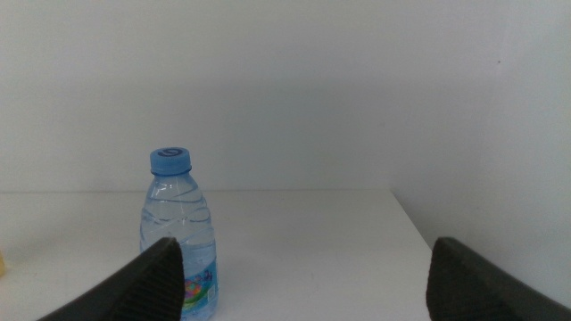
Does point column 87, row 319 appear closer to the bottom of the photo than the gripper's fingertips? Yes
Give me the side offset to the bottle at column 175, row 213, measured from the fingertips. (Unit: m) Left: 0.095 meters
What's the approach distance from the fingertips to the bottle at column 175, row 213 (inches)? About 7.4 inches
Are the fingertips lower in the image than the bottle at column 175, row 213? Yes
